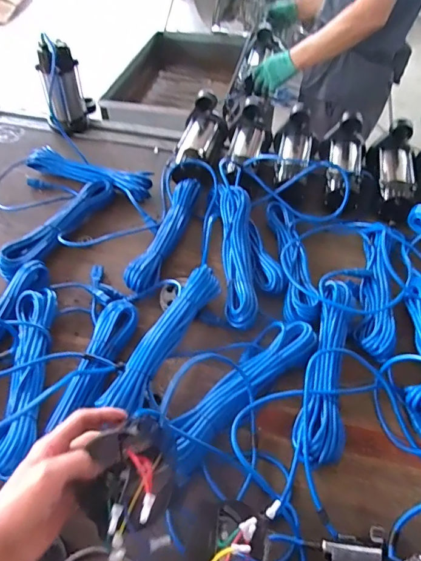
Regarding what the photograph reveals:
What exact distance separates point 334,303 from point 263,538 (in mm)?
447

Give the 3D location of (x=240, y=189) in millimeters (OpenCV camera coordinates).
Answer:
(69, -210, 996)

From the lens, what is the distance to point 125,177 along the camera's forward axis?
1.104m

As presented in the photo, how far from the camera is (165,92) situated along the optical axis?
6.724 feet

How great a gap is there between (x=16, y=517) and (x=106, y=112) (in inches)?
55.97

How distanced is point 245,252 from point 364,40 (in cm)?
83.3

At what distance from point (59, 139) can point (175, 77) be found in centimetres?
97.1

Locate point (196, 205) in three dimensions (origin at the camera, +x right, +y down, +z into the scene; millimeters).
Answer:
(-36, -189, 1079)

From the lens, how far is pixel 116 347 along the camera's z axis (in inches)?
30.51

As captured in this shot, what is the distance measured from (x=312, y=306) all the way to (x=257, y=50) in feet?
3.774

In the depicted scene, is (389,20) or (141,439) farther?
(389,20)

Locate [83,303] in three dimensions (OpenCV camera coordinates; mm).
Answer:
(-264, 47, 895)

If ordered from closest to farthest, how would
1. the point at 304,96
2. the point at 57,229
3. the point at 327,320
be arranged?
the point at 327,320 < the point at 57,229 < the point at 304,96

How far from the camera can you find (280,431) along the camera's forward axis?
0.744 m

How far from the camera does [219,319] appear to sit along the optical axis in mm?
839

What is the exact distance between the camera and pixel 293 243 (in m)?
0.963

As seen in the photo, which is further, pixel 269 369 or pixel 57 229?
pixel 57 229

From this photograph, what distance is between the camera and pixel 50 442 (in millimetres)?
411

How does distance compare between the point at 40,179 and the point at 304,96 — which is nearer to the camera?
the point at 40,179

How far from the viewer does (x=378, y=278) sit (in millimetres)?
900

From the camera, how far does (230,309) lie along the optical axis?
0.827 meters

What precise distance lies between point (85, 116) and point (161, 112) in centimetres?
37.0

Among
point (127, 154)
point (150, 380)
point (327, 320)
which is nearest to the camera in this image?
point (150, 380)
